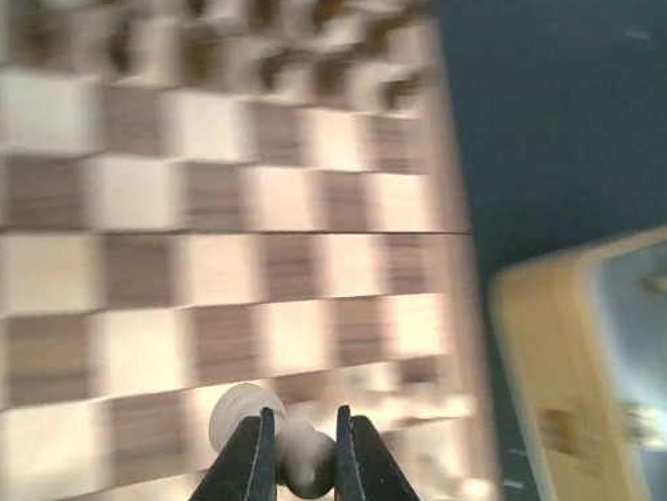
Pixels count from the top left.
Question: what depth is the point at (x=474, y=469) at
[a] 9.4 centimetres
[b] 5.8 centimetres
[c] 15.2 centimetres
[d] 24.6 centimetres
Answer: [d]

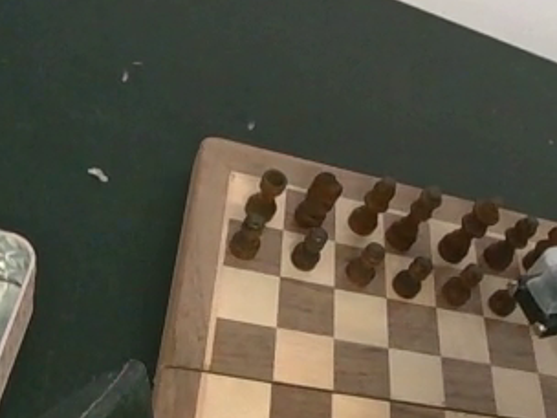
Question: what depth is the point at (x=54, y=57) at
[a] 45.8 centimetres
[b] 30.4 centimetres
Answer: [a]

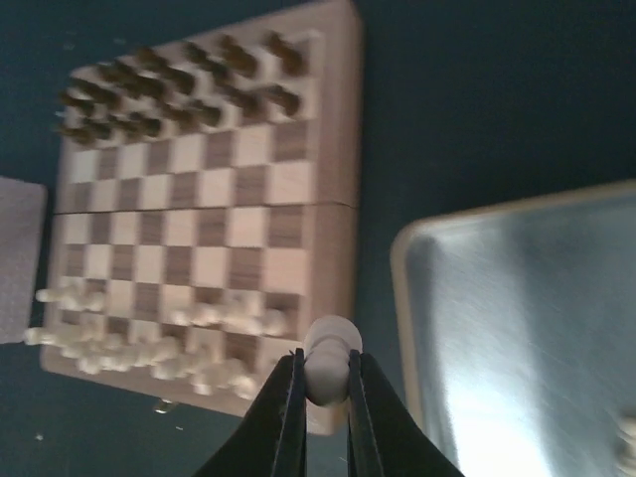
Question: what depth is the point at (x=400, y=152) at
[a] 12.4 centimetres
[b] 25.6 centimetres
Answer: [b]

